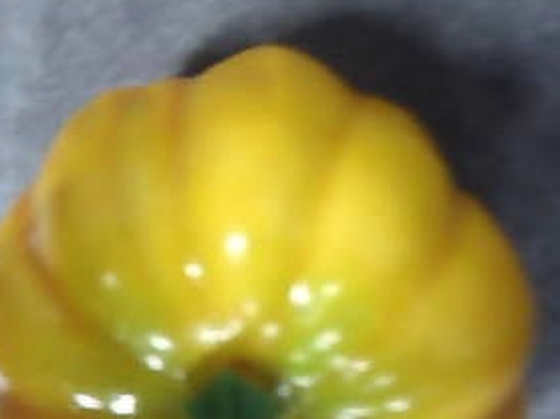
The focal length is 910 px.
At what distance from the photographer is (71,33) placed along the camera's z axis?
0.517 ft

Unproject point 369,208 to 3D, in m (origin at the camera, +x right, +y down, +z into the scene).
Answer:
(0.011, 0.000, 0.113)

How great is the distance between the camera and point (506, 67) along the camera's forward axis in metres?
0.150

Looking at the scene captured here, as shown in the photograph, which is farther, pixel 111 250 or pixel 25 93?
pixel 25 93

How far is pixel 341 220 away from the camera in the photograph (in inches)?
4.38

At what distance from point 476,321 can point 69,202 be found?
5.4 cm

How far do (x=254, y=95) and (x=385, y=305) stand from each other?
3.1cm

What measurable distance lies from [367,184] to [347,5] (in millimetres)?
47

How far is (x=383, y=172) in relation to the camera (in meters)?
0.115

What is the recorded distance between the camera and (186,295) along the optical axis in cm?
11.2

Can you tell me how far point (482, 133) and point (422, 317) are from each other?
51 mm

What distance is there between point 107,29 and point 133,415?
70 mm

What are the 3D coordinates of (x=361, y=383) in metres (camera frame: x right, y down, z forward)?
(0.010, 0.021, 0.114)

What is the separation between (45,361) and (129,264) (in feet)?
0.058

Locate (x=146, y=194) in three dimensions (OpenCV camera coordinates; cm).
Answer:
(-1.7, -0.2, 11.4)

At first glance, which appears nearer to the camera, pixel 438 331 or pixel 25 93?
pixel 438 331

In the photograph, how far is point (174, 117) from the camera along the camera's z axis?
0.120 m

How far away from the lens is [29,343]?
0.119 m

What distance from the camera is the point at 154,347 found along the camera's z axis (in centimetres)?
11.4

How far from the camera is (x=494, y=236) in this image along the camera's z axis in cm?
12.4
